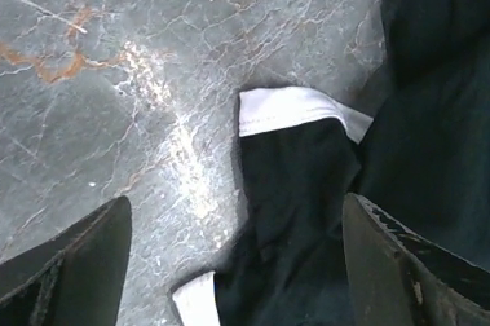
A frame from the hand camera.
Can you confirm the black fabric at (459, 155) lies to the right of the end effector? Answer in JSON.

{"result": true}

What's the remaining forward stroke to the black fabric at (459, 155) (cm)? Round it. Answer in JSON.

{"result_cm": 5}

